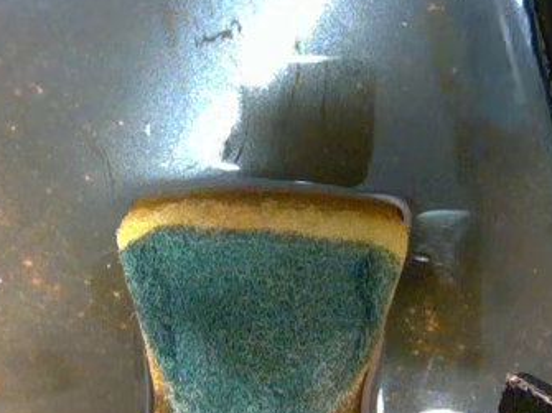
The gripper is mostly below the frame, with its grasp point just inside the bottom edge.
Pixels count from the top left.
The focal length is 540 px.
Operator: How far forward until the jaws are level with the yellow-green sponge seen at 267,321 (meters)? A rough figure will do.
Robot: ~0.01 m
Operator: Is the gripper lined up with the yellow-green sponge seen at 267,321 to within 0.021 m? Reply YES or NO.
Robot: YES
